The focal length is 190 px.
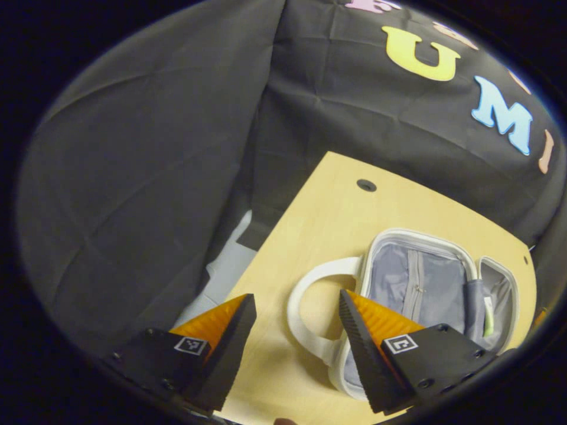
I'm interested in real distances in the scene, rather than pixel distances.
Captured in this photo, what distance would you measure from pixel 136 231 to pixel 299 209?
1.562ft

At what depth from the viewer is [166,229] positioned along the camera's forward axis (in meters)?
0.543

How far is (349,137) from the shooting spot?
757 mm

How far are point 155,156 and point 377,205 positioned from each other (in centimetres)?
61.6

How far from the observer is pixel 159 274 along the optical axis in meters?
0.534

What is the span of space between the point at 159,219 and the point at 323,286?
1.737 feet

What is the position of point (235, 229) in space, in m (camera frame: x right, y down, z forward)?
(-0.301, 0.118, 1.133)

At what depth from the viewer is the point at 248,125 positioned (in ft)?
2.547

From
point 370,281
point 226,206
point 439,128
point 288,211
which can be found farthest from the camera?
point 226,206

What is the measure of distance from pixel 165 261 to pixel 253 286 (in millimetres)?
499

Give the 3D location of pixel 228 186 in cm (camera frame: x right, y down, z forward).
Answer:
(-25.0, -13.3, 82.1)

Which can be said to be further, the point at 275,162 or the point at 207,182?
the point at 275,162

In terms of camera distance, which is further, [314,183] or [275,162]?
[275,162]

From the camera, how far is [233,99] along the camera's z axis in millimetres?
595

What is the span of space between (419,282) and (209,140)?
0.741 metres

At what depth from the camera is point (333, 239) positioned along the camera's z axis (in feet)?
1.090

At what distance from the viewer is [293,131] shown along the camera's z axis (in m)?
0.862

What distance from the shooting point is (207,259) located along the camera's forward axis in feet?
2.891

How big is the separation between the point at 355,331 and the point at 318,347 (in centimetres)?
12.9

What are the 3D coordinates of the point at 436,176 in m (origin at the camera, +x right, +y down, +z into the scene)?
(0.707, -0.198, 0.642)

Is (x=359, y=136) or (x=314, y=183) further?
(x=359, y=136)

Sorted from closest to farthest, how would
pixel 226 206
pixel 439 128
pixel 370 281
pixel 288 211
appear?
pixel 370 281
pixel 288 211
pixel 439 128
pixel 226 206

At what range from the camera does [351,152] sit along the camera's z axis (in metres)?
0.793
